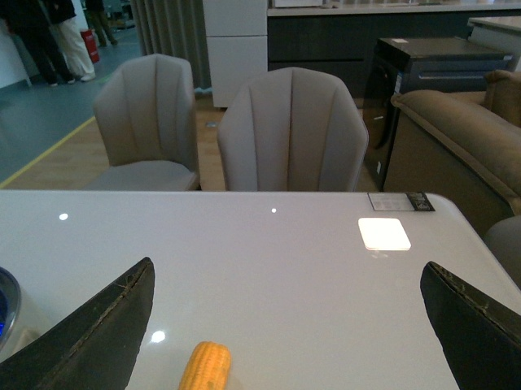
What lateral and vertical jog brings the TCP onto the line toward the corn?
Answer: Left 69 mm / down 280 mm.
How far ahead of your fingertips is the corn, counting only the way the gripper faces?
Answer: ~143 mm.
